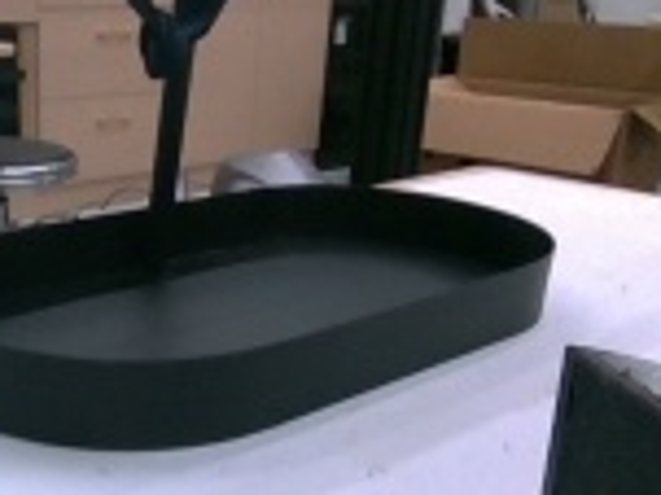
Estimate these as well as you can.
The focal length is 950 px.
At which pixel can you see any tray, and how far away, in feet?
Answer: <242, 317>, 1.3 feet
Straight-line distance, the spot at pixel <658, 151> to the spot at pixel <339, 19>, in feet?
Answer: My estimate is 6.5 feet.
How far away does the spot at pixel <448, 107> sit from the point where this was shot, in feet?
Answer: 7.7 feet or so.
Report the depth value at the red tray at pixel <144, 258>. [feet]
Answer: The camera can't see the red tray from here.
